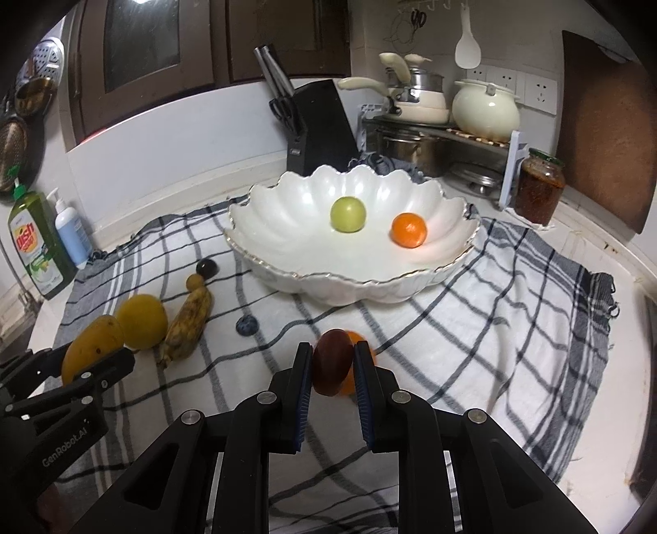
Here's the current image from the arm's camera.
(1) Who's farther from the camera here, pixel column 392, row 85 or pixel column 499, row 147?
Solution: pixel column 392, row 85
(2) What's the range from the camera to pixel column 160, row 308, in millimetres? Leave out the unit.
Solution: 205
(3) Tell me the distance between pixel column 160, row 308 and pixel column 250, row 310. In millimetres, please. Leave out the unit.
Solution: 94
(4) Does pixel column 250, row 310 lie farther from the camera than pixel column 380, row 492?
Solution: yes
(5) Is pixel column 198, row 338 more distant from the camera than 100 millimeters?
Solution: yes
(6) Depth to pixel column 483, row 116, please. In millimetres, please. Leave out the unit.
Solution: 358
